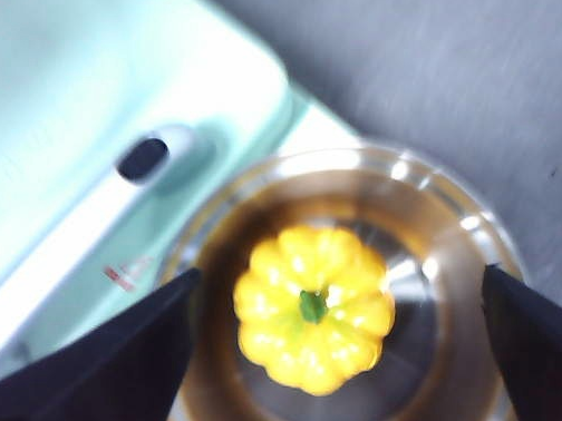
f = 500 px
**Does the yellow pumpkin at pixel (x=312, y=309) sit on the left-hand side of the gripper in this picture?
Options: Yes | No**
Yes

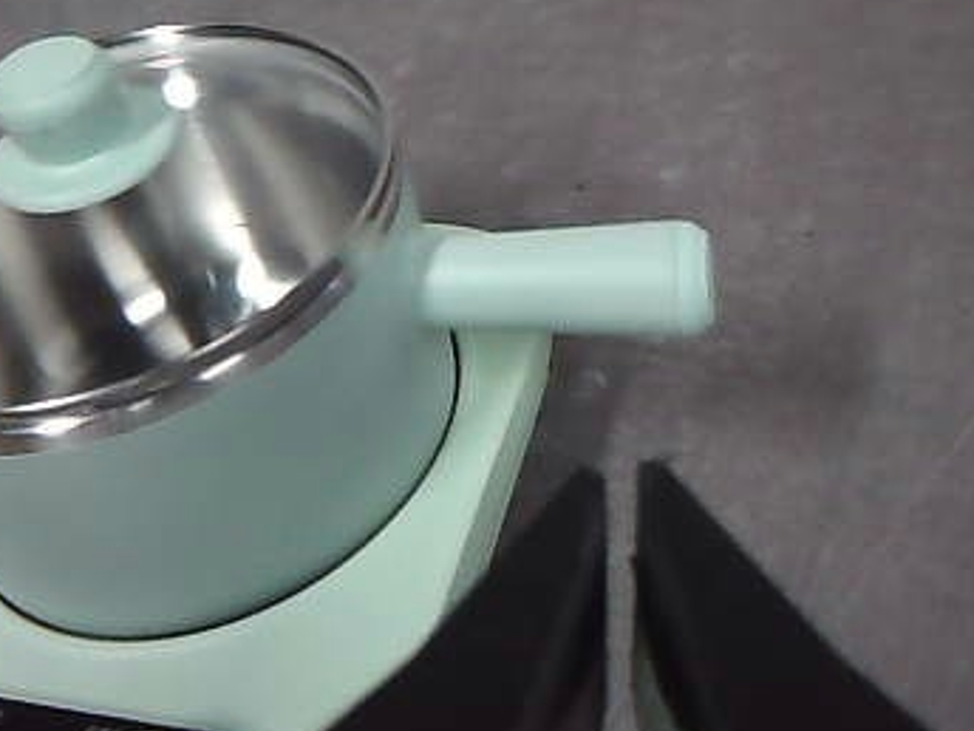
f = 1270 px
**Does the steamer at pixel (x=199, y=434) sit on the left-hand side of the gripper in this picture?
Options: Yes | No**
Yes

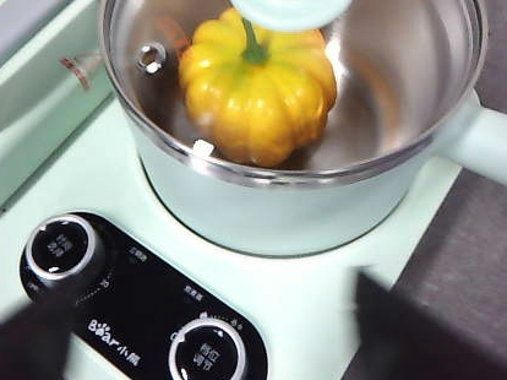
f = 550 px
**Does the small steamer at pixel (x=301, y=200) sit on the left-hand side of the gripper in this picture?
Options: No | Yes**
No

